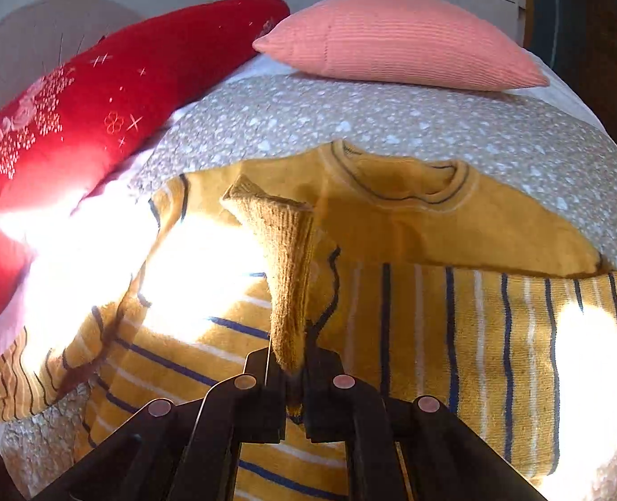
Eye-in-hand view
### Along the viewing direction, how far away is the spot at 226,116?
about 33.5 cm

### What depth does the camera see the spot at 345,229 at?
about 19.8 cm

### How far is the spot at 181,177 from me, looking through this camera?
about 25.8 cm

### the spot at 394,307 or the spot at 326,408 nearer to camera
the spot at 326,408

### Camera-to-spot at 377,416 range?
about 6.1 cm

